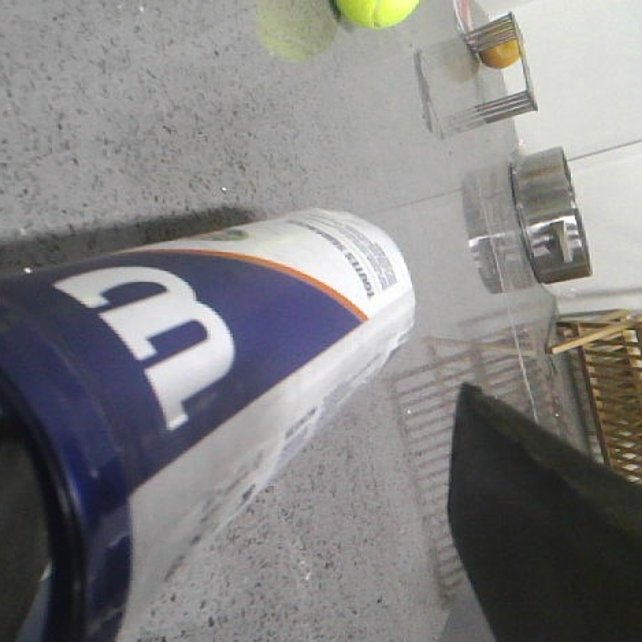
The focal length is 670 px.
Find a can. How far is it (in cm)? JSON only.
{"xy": [166, 373], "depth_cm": 11.7}
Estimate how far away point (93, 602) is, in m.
0.098
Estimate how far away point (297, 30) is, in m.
0.417
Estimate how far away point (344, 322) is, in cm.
18.4
